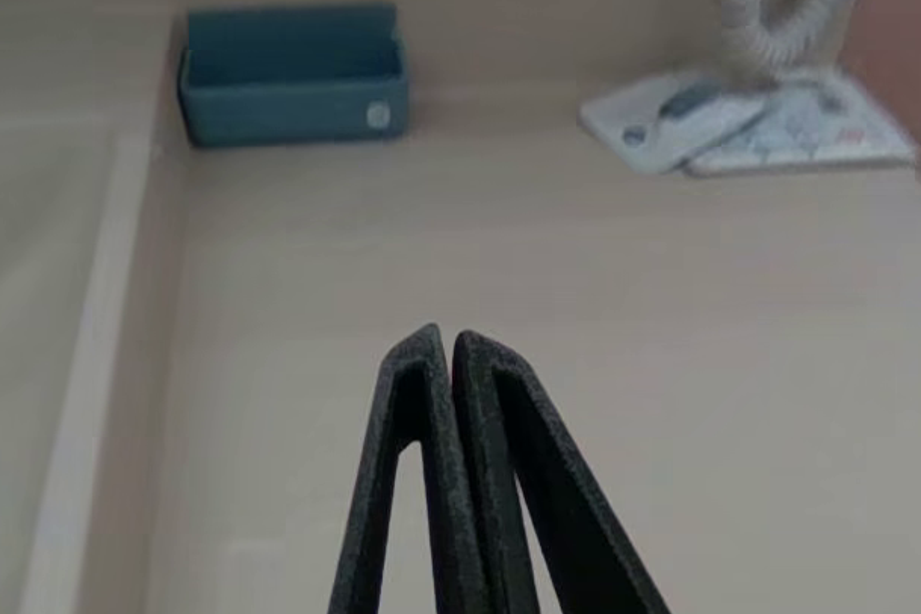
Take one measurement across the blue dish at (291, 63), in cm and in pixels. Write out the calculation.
Actual size: about 7.4 cm
Endpoints: (289, 7), (296, 144)
Size in pixels = sqrt((296 - 289)^2 + (144 - 7)^2) = 137 px
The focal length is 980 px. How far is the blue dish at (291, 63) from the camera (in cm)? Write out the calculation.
Distance = focal length * actual size / size in pixels = 980 * 7.4 / 137 = 52.9 cm
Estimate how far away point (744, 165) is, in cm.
49.2
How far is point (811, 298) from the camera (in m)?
0.428
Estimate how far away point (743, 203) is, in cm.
47.7
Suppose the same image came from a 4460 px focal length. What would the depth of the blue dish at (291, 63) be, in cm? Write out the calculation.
Distance = focal length * actual size / size in pixels = 4460 * 7.4 / 137 = 240.9 cm
